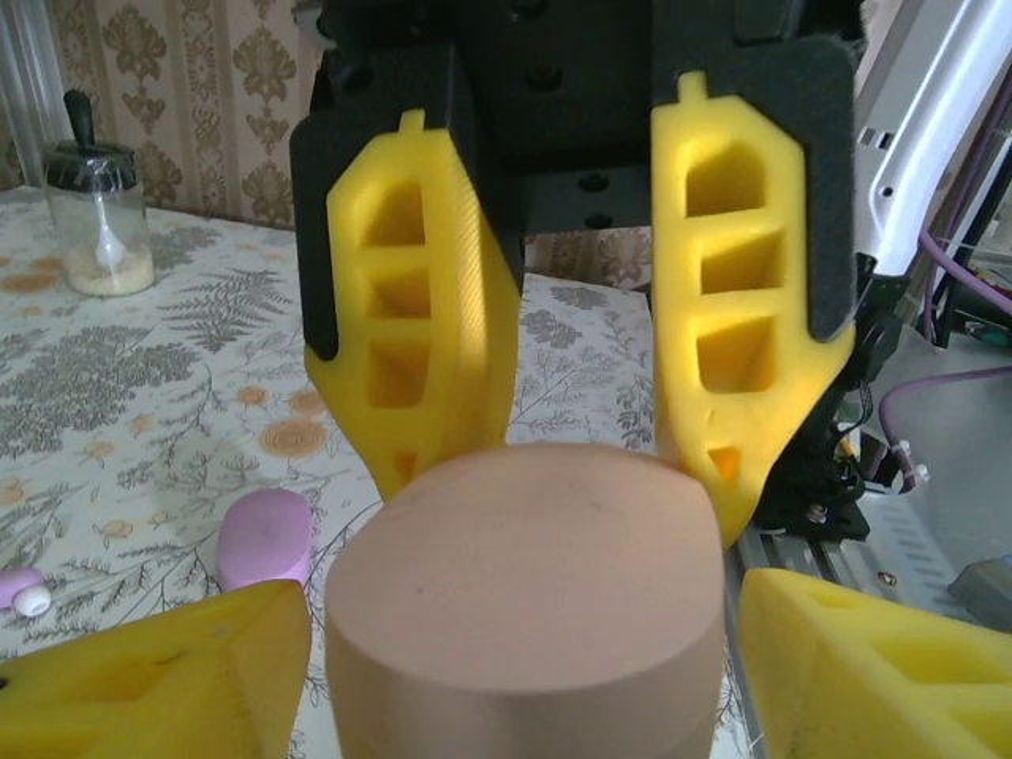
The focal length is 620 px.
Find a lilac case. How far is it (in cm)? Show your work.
Location: (264, 538)
Edges: (219, 539), (310, 539)
Apparent size = 310 - 219 = 91 px
Real size ~ 4.0 cm
Distance from the camera = focal length * real size / apparent size = 620 * 4.0 / 91 = 27.3 cm
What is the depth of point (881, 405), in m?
0.53
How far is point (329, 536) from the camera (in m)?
0.32
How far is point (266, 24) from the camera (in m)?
0.63
